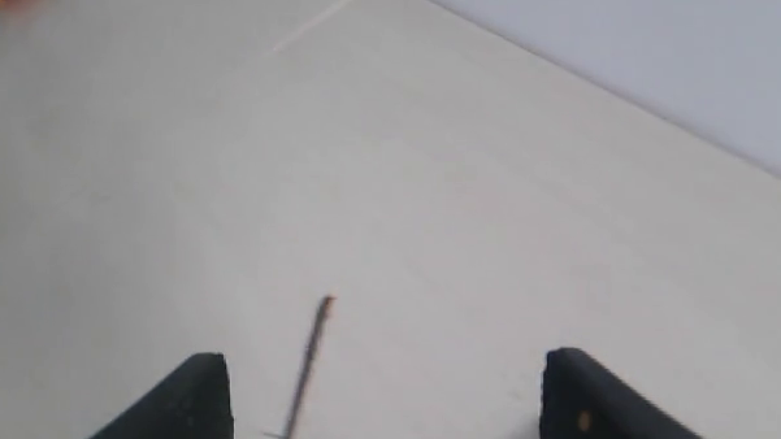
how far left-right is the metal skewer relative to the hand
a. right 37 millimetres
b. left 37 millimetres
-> b
